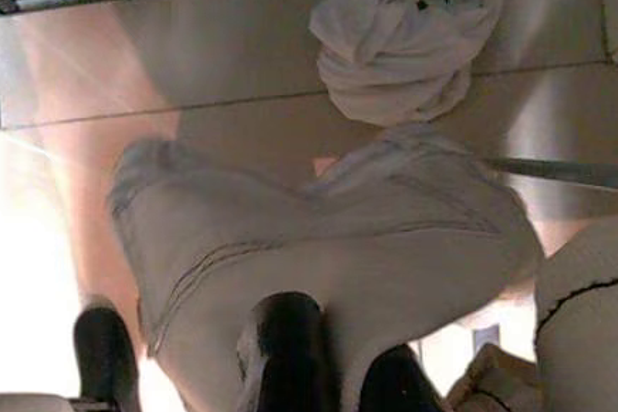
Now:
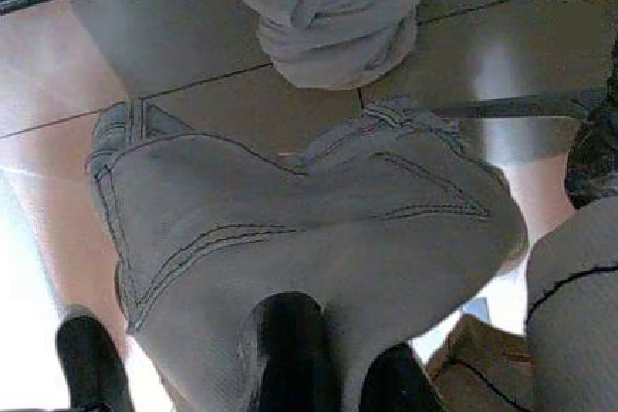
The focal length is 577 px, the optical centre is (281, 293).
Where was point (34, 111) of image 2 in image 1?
[86, 104]
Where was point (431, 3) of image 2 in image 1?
[487, 59]
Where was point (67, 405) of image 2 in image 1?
[78, 395]
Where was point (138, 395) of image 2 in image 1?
[147, 394]
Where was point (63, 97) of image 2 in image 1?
[117, 93]
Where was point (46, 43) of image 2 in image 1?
[109, 39]
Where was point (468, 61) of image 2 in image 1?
[513, 118]
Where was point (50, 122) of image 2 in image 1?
[101, 116]
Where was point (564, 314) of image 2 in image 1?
on the gripper
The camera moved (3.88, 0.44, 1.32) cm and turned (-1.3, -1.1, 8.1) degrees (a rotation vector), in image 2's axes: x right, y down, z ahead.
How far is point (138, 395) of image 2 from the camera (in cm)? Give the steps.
Same point in image 1: (147, 394)
Lens distortion: small
Without the rotation = (147, 394) rotated by (1.3, 1.1, -8.1) degrees = (174, 397)
Parallax in x = 174 - 138 = 36 px
Pixels from centre = 174 - 281 = -107 px
Depth = (focal length × move right - pixels from centre × move ahead) / parallax = (577 × 3.88 - (-107) × 1.32) / 36 = (2238.76 - (-141.24)) / 36 = 2380 / 36 = 66.1 cm
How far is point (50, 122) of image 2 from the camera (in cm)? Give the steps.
Same point in image 1: (101, 116)
Lens distortion: small
Without the rotation = (101, 116) rotated by (1.3, 1.1, -8.1) degrees = (88, 129)
Parallax in x = 88 - 50 = 38 px
Pixels from centre = 88 - 281 = -193 px
Depth = (focal length × move right - pixels from centre × move ahead) / parallax = (577 × 3.88 - (-193) × 1.32) / 38 = (2238.76 - (-254.76)) / 38 = 2493.52 / 38 = 65.6 cm
